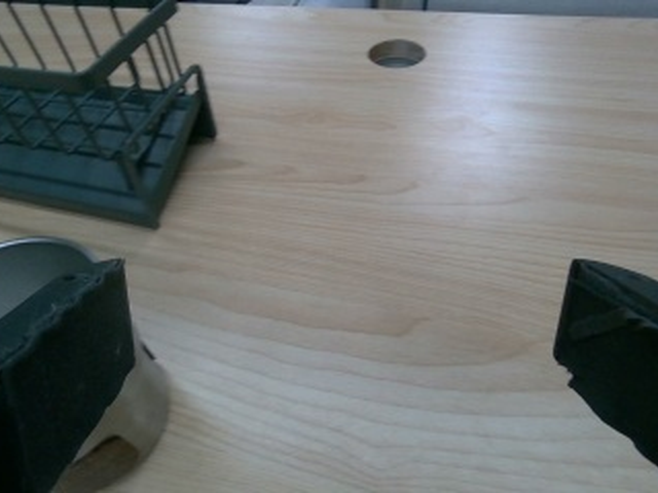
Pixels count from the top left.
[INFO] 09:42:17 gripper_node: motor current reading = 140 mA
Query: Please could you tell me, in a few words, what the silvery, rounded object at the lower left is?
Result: A metal cup
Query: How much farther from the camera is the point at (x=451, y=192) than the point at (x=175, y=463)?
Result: 9.4 centimetres
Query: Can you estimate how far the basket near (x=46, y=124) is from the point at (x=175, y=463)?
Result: 21.1 centimetres
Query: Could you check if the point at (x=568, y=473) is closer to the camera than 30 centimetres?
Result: yes
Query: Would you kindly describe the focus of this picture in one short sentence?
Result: The picture is rather soft and slightly blurry.
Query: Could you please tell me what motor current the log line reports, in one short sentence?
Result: The reported motor current is 140 mA.
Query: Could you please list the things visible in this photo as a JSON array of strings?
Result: ["dark wire rack", "metal cup", "light wooden surface", "round hole in the surface", "two dark gripper fingers"]
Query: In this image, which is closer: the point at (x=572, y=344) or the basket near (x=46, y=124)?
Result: the point at (x=572, y=344)
